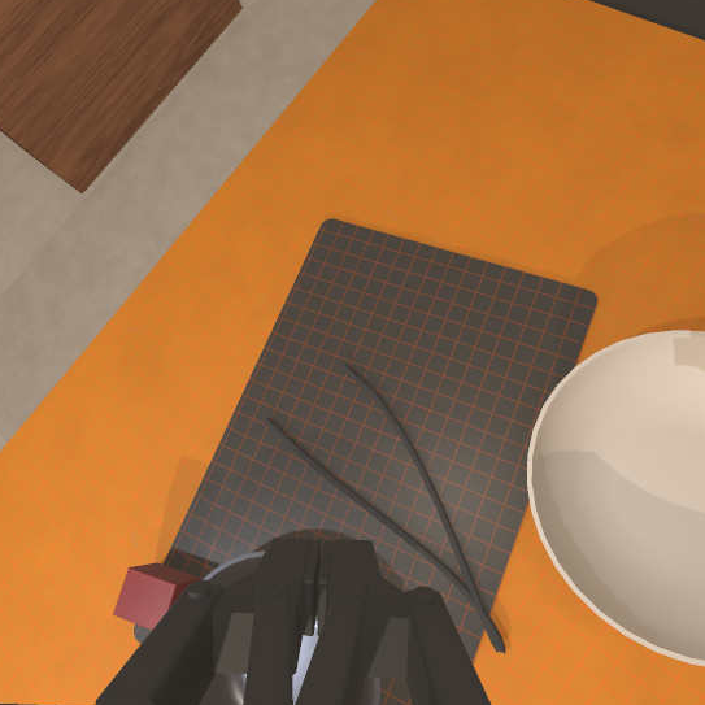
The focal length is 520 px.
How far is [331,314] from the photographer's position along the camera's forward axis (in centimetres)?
43.7

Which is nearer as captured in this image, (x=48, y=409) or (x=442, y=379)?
(x=442, y=379)

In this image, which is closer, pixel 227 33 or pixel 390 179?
pixel 390 179

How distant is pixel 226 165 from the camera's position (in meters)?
1.529

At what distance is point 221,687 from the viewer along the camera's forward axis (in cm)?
36.4

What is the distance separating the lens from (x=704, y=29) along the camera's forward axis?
1.631ft

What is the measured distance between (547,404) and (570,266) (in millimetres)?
128

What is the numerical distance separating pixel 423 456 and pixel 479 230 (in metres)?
0.190

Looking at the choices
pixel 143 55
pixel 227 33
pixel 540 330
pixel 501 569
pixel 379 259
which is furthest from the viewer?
pixel 227 33

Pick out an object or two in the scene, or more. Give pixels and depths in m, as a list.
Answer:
- bowl (636,488): 0.346 m
- block (151,592): 0.366 m

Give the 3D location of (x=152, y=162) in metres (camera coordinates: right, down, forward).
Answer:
(-0.605, -0.575, 1.595)

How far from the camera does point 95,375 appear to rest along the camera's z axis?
475mm

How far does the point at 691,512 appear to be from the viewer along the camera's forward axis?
33.6cm

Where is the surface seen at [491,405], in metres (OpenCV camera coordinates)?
(0.103, 0.039, 0.387)

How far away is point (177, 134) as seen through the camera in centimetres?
160.5

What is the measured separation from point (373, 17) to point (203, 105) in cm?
126.6

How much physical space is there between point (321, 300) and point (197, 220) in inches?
6.15

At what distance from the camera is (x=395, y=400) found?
404 millimetres
